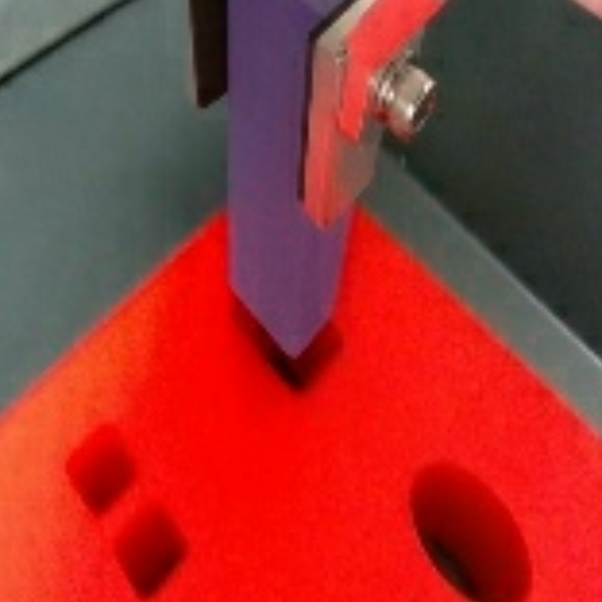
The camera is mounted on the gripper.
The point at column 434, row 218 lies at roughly 29.8 centimeters from the camera.
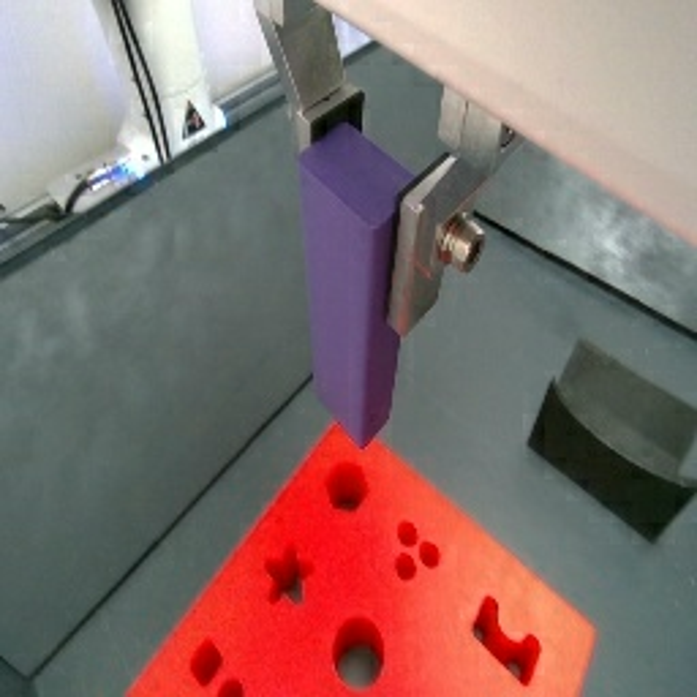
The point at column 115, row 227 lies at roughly 38.0 centimeters from the camera.
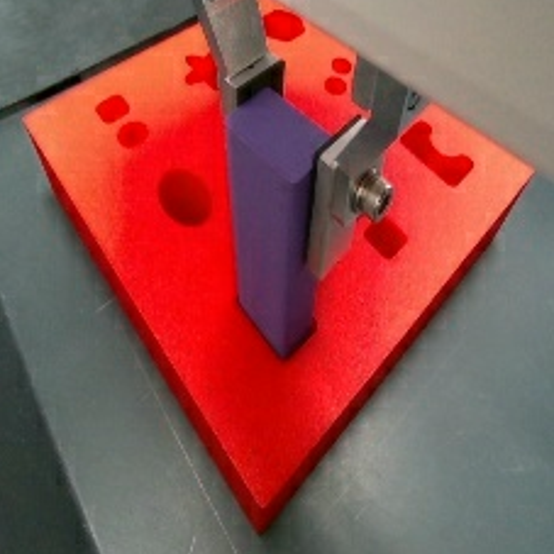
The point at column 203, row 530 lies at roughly 18.2 centimeters from the camera.
